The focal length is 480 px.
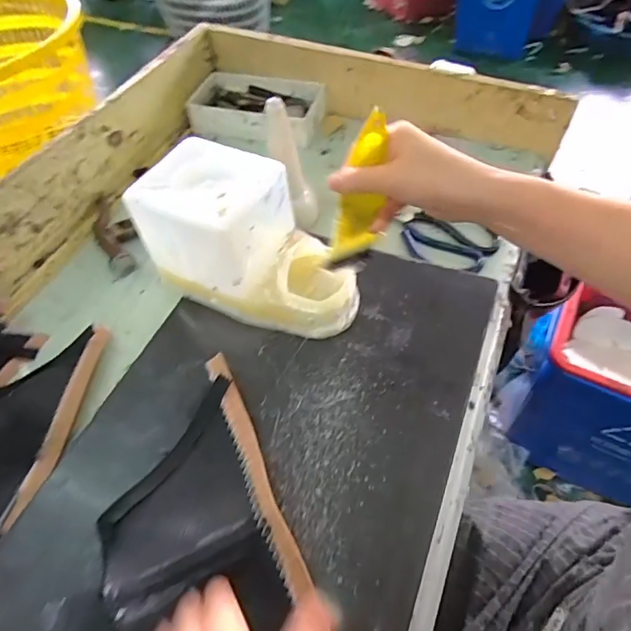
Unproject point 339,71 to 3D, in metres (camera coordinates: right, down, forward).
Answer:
(0.034, -0.353, 0.691)

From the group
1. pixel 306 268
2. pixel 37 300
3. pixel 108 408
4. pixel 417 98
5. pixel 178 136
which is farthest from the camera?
pixel 178 136

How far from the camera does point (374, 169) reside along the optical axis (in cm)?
35.6

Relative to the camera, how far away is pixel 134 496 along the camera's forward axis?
37.3 centimetres

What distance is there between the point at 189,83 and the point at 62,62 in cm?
64.0

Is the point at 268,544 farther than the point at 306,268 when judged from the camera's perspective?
No

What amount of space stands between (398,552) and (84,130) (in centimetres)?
56.6

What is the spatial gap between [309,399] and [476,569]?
21.5 cm

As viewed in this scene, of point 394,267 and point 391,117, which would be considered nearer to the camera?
point 394,267

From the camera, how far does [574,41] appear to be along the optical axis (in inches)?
92.27

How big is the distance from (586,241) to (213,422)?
316 mm

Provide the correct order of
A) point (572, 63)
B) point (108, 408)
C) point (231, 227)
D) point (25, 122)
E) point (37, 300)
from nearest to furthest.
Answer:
1. point (231, 227)
2. point (108, 408)
3. point (37, 300)
4. point (25, 122)
5. point (572, 63)

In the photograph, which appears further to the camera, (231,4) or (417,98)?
(231,4)

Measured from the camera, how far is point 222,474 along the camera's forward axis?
365mm

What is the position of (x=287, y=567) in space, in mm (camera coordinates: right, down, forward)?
(-19, 172, 326)

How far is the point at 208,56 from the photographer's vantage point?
72.8 centimetres

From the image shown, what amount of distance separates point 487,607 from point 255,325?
318mm

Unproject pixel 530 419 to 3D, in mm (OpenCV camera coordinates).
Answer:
(501, 241, 1113)

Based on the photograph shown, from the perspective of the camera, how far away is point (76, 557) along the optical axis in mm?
348

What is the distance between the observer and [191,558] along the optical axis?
32.7 centimetres

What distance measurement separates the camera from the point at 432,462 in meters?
0.380

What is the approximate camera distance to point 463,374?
42.4cm

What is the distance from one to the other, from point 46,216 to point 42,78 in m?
0.814
